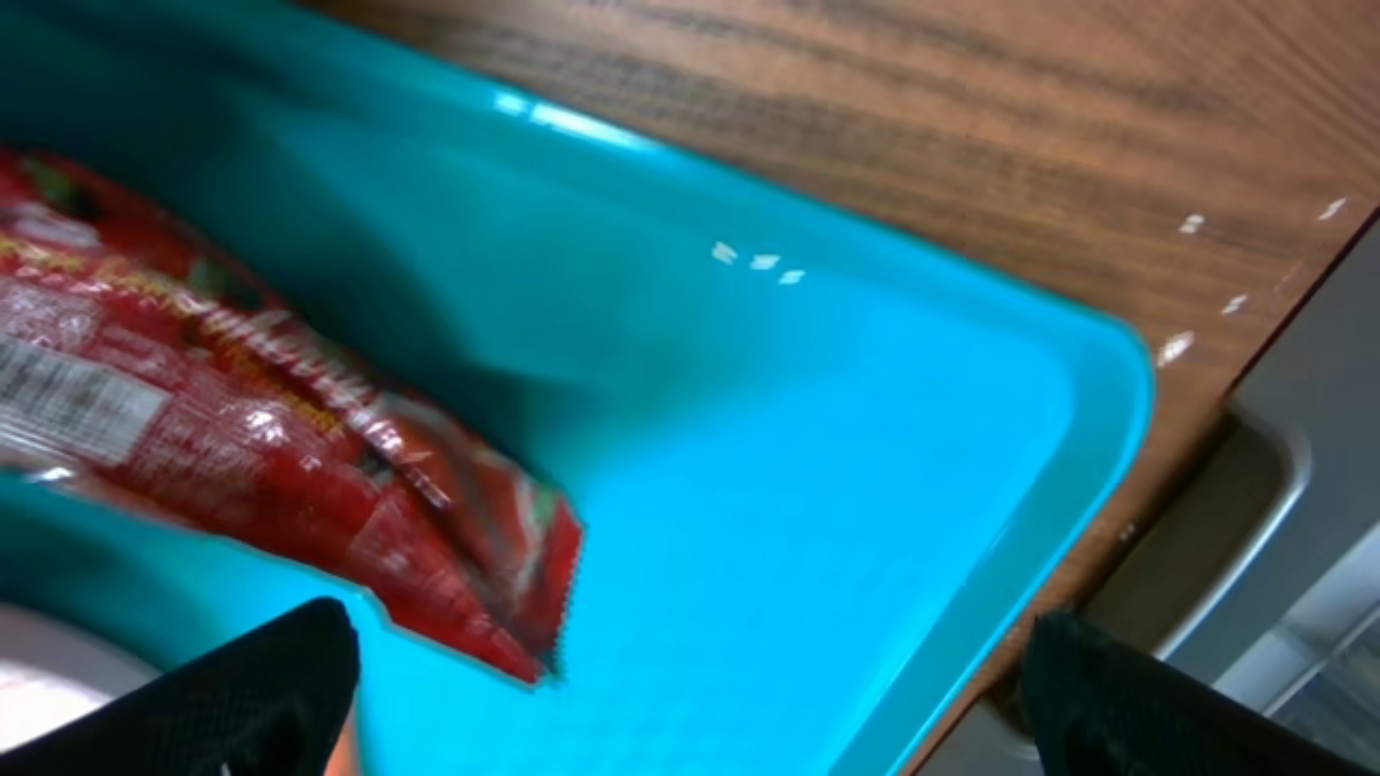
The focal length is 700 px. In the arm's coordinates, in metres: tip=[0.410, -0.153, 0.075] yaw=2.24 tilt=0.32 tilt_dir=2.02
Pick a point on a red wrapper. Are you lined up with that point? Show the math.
Red wrapper: at (175, 389)
Spot straight below the gripper: (585, 374)
Offset right in the image ≈ -0.066 m
Offset up in the image ≈ 0.025 m (as if seen from straight overhead; perspective puts the point's pixel below the landing spot)
Image right, in the arm's axes = (cos(yaw), sin(yaw)) = (cos(2.24), sin(2.24)) = (-0.620, 0.784)
Image up, in the arm's axes = (-sin(yaw), cos(yaw)) = (-0.784, -0.620)
Move = offset right × image right + offset up × image up = -0.066 × (-0.620, 0.784) + 0.025 × (-0.784, -0.620) = (0.021, -0.067) m
Target = tip + move = (0.410, -0.153) + (0.021, -0.067) = (0.431, -0.220) m
Length of the move = √(0.021² + (-0.067)²) = 0.070 m
Lined up (within 0.02 m)? 0.070 ≥ 0.02, so no
